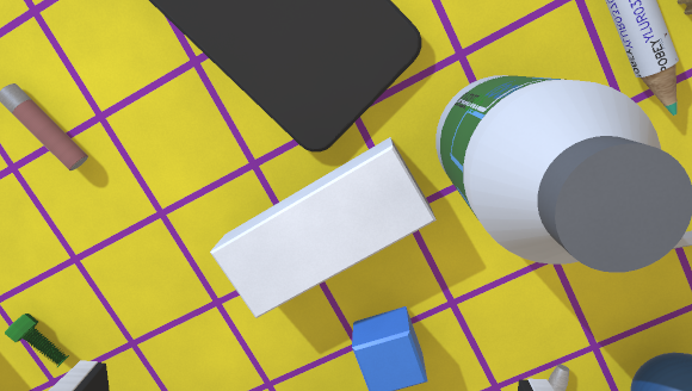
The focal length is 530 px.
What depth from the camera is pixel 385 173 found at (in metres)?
0.214

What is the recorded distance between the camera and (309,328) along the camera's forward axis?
0.262 meters

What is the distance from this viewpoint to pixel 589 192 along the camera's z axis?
0.118 meters

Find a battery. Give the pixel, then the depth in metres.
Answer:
(42, 126), 0.233 metres

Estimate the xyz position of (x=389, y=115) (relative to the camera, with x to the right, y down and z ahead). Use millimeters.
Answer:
(19, -36, 235)

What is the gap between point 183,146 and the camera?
0.242 meters

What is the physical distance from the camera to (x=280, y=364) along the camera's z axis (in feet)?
0.877

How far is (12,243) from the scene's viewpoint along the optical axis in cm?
25.8

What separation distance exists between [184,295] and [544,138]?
0.192 m

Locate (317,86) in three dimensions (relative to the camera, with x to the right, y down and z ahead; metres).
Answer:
(-0.012, -0.046, 0.225)

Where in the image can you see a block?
[323,229]

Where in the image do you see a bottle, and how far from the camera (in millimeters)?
(564, 172), 120 millimeters

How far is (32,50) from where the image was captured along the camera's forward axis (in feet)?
0.771

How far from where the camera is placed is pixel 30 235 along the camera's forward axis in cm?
25.6

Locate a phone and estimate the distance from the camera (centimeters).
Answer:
[271,13], 21.9 centimeters

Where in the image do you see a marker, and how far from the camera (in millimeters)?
(632, 5), 206 millimeters
